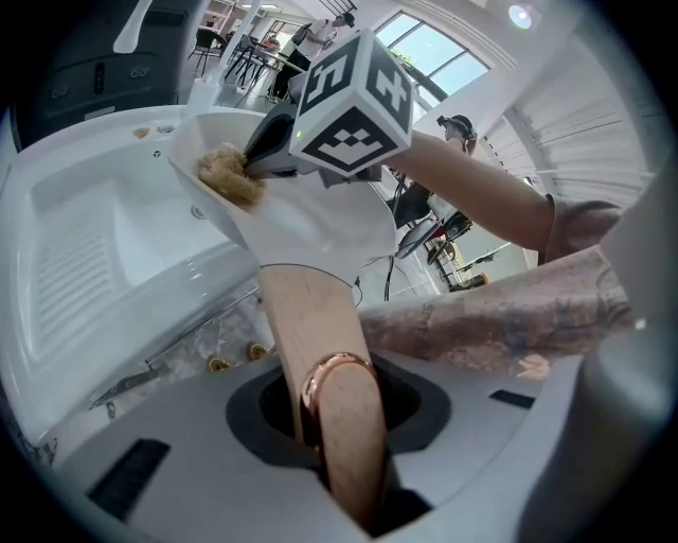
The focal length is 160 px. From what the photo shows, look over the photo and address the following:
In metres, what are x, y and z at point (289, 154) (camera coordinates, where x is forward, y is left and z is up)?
(0.134, 0.048, 0.114)

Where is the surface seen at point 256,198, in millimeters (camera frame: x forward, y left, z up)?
(197, 113, 100)

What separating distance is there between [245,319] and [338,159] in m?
0.962

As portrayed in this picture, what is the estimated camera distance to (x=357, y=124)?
0.070 metres

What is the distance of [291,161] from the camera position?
5.29 inches

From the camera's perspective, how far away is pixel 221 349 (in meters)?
0.679

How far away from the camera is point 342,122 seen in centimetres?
6.9

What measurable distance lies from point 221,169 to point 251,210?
6.8cm

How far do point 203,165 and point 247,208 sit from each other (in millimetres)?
78

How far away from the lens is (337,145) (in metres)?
0.090

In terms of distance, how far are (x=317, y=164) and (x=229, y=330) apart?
0.939 m

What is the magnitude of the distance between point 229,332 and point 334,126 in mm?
978

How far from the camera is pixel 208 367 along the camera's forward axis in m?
0.598

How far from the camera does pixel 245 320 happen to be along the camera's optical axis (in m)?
0.818

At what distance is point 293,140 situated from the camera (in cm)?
8.7

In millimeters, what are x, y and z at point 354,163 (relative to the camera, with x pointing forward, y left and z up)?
(112, -13, 84)

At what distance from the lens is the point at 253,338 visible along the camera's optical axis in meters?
0.811
